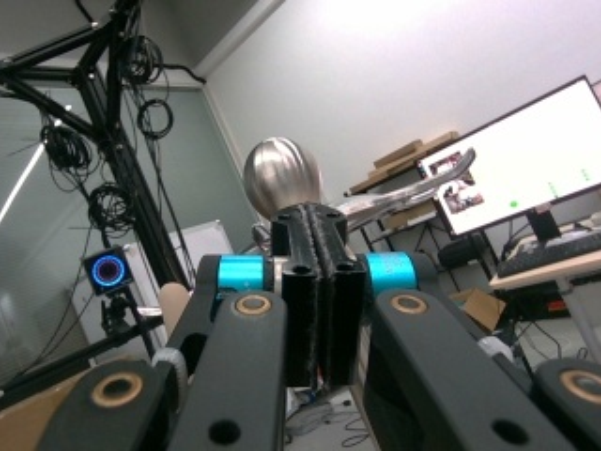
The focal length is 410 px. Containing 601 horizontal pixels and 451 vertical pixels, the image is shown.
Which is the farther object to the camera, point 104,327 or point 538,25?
point 538,25

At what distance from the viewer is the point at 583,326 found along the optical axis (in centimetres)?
162.7

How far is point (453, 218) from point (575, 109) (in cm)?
52.2

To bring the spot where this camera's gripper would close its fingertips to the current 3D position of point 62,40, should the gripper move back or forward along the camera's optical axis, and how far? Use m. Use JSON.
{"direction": "forward", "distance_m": 1.204}

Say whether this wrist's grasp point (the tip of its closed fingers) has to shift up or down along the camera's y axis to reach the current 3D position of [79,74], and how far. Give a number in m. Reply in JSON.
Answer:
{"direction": "up", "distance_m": 0.580}

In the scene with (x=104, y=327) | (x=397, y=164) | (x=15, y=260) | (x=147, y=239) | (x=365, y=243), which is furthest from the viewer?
(x=365, y=243)

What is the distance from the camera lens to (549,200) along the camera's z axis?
1485 mm

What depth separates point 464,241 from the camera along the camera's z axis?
2.808 metres

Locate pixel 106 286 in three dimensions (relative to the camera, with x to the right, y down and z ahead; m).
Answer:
(-0.590, 0.185, 1.189)

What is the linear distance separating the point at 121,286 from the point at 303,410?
179.2 centimetres

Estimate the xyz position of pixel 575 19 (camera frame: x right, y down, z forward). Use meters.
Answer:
(1.452, -1.094, 2.294)

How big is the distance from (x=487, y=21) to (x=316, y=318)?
2925 millimetres

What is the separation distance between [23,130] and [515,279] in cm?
303.3

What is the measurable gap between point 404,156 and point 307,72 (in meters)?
1.043

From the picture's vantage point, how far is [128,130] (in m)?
1.520

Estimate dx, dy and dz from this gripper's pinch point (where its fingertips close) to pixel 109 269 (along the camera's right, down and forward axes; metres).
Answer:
(-0.589, 0.130, 1.100)

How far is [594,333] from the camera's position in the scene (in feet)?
5.325

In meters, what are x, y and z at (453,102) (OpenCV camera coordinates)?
(0.968, -0.786, 2.693)

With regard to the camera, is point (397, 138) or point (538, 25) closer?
point (538, 25)

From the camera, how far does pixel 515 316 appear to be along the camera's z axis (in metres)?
2.647

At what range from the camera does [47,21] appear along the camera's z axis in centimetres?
283.9

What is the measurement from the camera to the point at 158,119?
1.480 m

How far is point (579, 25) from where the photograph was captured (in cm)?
229.2

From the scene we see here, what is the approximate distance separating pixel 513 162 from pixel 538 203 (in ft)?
0.547

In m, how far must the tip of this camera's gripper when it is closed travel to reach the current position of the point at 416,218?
2.865

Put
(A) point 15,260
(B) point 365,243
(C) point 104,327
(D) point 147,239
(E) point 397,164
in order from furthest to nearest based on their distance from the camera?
(B) point 365,243, (E) point 397,164, (A) point 15,260, (D) point 147,239, (C) point 104,327

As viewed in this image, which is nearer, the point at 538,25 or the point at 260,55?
the point at 538,25
